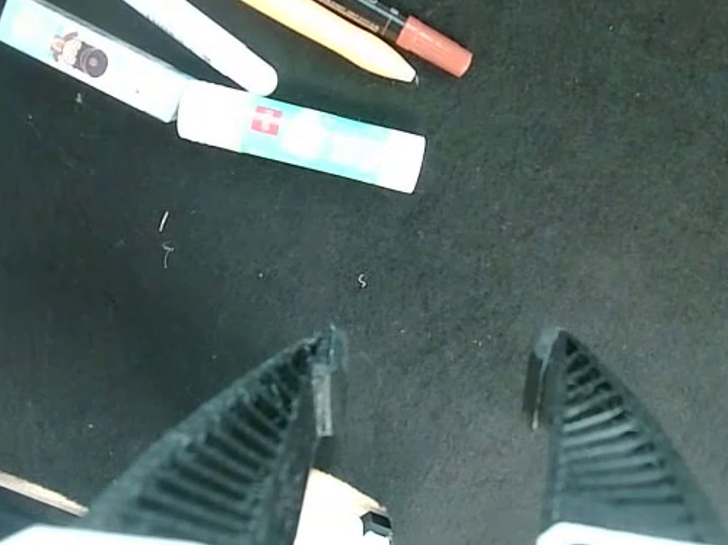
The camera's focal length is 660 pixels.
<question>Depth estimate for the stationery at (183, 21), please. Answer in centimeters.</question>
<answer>It's 22.1 centimeters away.</answer>
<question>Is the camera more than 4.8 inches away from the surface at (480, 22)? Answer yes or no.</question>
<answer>Yes.</answer>
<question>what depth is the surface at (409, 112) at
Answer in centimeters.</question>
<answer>23.8 centimeters or so.</answer>
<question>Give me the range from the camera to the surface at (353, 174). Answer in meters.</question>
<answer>0.228 meters or so.</answer>
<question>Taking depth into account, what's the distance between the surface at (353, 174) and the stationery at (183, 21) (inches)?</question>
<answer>Somewhere around 3.0 inches.</answer>
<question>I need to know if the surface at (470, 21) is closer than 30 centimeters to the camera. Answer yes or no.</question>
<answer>Yes.</answer>
